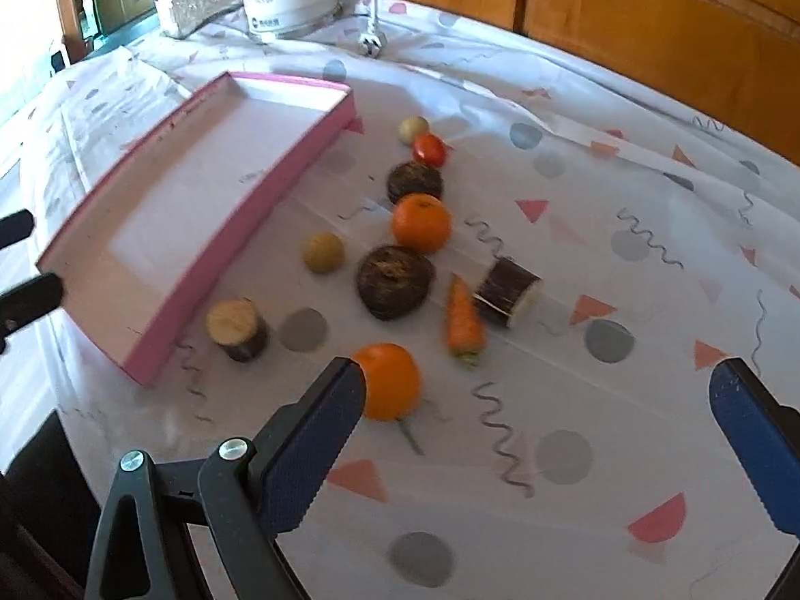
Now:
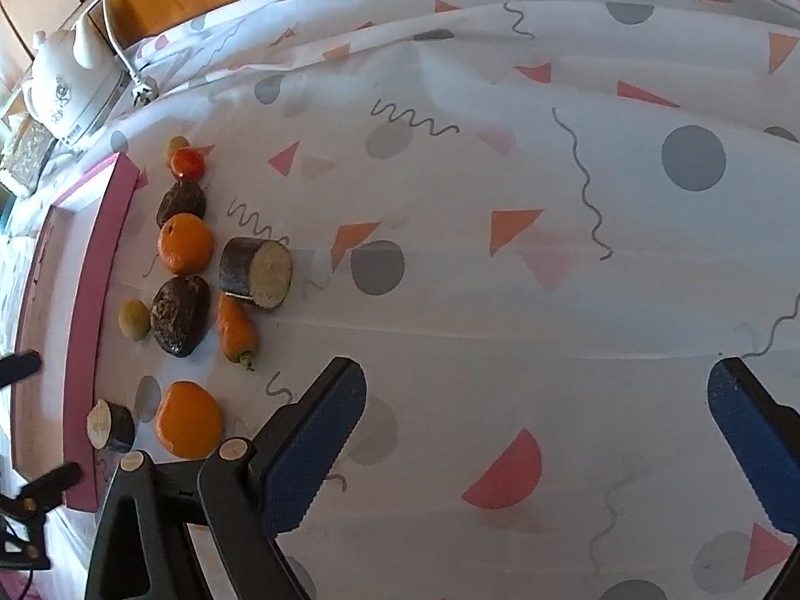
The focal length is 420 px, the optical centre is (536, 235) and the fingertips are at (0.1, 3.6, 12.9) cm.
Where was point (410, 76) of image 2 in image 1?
[657, 204]
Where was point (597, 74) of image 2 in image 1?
[781, 274]
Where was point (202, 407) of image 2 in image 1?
[407, 378]
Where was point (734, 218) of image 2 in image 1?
out of view
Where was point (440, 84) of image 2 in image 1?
[679, 225]
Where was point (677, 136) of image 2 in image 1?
out of view
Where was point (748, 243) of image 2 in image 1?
out of view
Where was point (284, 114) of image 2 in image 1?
[537, 168]
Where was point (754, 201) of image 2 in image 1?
out of view
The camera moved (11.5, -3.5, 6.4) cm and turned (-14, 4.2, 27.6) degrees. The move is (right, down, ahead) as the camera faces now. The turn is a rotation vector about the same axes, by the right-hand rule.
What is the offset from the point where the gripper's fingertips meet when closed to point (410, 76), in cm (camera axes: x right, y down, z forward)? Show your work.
In image 1: (657, 204)
Lens distortion: too large to triangulate
Depth by eye ≈ 25.2 cm
Right of the camera ≈ -8.2 cm
Down from the camera ≈ -10.4 cm
Offset = (right, down, depth) - fingertips = (-8.2, -10.4, 25.2) - (0.1, 3.6, 12.9) = (-8.3, -14.0, 12.3) cm
Between the fingers? no
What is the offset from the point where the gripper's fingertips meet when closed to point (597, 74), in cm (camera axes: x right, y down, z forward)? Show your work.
In image 1: (781, 274)
Lens distortion: too large to triangulate
Depth by eye ≈ 23.7 cm
Right of the camera ≈ 3.7 cm
Down from the camera ≈ -9.6 cm
Offset = (right, down, depth) - fingertips = (3.7, -9.6, 23.7) - (0.1, 3.6, 12.9) = (3.6, -13.2, 10.8) cm
Between the fingers? no
